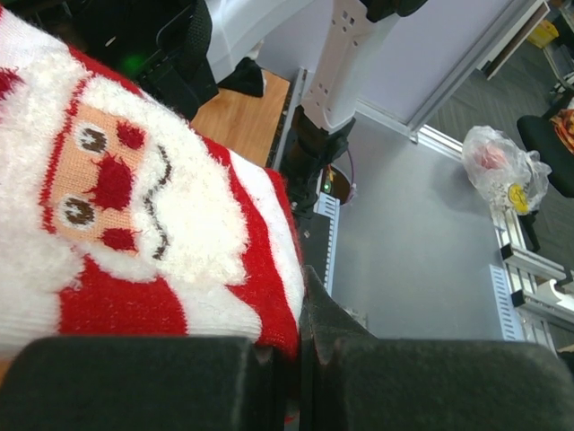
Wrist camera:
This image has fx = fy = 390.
Judging by eye, the point at 548,216 is 286.6 centimeters from the camera.
The camera is separated from the point at 483,273 by 73.3 centimeters.
A straight line from the point at 393,277 to the point at 438,21 would be 50.3 centimeters long.
In this image, the depth of the point at 393,277 is roughly 62.8 centimeters.
The actual distance between the point at 483,273 and the point at 400,121 is close to 39.4 centimeters.
